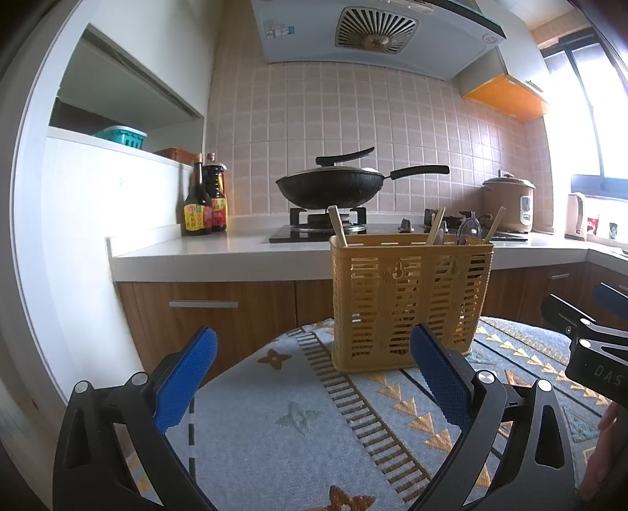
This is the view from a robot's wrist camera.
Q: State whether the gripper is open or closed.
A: It is open.
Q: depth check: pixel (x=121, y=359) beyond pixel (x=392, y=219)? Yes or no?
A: No.
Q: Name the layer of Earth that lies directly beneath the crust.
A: The mantle lies directly beneath Earth's crust.
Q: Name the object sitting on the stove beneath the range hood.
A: It is a black wok with a lid and a long handle.
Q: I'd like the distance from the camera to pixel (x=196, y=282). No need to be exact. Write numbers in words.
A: Thirty-nine centimetres.
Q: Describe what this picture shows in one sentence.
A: A gripper with blue pads reaches over a patterned cloth toward a tan plastic basket, with a kitchen counter, stove and wall tiles behind it.
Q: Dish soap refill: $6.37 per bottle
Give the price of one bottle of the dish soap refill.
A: One bottle of the dish soap refill costs $6.37.
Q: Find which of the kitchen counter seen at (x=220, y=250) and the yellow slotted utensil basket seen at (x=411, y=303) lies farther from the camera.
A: The kitchen counter.
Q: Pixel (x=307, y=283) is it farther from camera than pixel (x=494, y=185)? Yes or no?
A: No.
